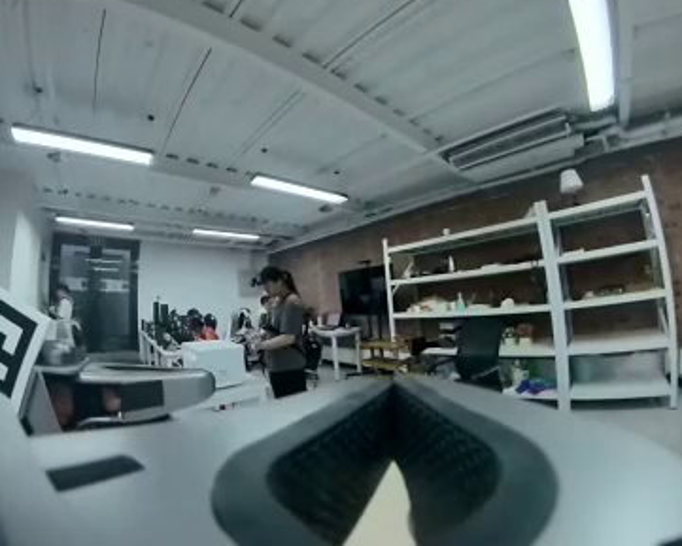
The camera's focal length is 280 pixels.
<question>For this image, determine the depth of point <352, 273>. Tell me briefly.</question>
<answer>Seen from the camera, point <352, 273> lies at a depth of 4.421 metres.</answer>
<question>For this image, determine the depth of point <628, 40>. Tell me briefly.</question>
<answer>Seen from the camera, point <628, 40> lies at a depth of 0.821 metres.</answer>
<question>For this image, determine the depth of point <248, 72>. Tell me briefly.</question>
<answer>Seen from the camera, point <248, 72> lies at a depth of 1.714 metres.</answer>
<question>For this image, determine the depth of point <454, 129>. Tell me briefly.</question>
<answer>Seen from the camera, point <454, 129> lies at a depth of 2.443 metres.</answer>
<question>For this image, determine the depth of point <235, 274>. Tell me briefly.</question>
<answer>Seen from the camera, point <235, 274> lies at a depth of 5.978 metres.</answer>
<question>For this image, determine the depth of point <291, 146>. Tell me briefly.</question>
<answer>Seen from the camera, point <291, 146> lies at a depth of 2.794 metres.</answer>
